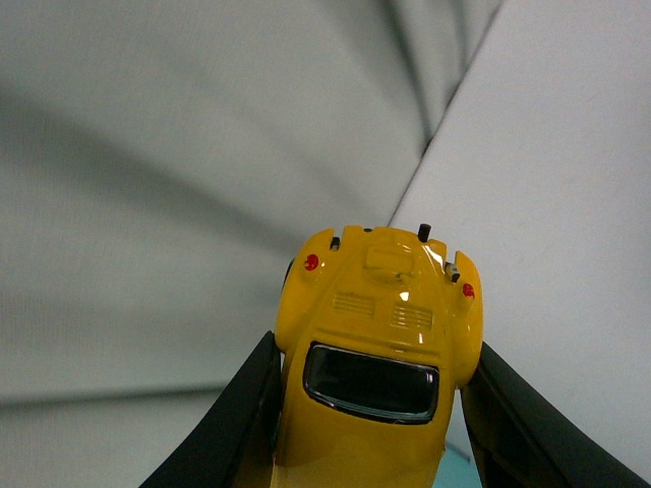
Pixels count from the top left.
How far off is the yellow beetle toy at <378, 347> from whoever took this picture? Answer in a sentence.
It's about 7.8 cm away.
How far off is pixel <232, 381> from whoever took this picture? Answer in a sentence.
It's about 7.7 cm away.
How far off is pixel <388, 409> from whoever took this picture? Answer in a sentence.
It's about 7.5 cm away.
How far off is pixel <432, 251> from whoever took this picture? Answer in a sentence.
It's about 8.4 cm away.
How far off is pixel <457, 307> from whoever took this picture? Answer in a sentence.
It's about 8.1 cm away.
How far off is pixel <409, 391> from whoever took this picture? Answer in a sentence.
It's about 7.5 cm away.
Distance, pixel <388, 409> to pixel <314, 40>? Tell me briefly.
About 19.6 cm, straight-line.
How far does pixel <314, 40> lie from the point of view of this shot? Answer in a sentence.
The camera is 21.2 cm from pixel <314, 40>.
